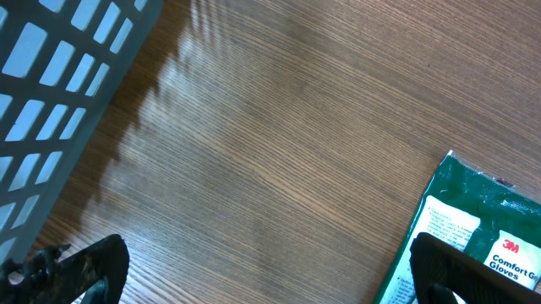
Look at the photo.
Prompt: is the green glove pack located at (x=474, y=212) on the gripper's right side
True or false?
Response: True

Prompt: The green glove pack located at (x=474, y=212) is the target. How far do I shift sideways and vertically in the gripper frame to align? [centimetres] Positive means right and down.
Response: 18.7, 8.6

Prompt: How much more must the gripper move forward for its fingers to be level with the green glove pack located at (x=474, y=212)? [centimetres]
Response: 12.9

